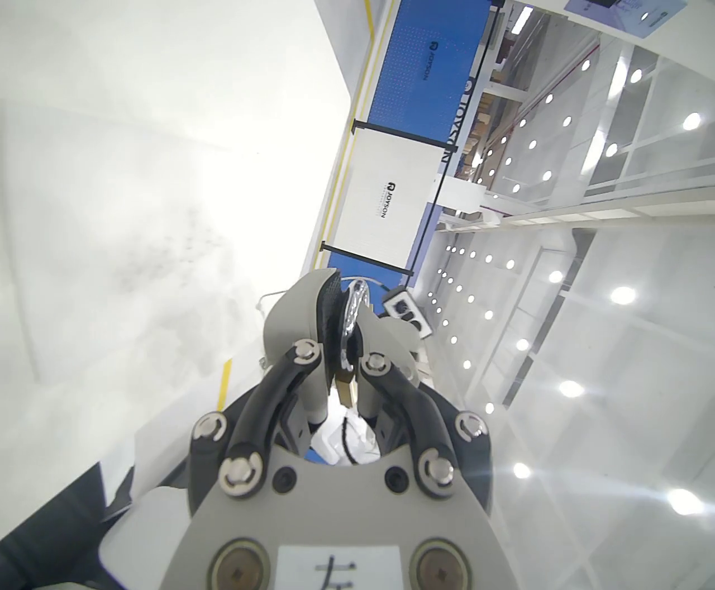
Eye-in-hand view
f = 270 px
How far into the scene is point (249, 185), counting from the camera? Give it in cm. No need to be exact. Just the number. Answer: 37
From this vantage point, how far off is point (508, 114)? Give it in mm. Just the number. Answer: 8002
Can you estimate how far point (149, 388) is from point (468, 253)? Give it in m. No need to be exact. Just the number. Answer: 9.96
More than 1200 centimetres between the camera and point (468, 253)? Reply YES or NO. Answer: NO
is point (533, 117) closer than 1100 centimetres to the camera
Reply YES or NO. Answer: YES
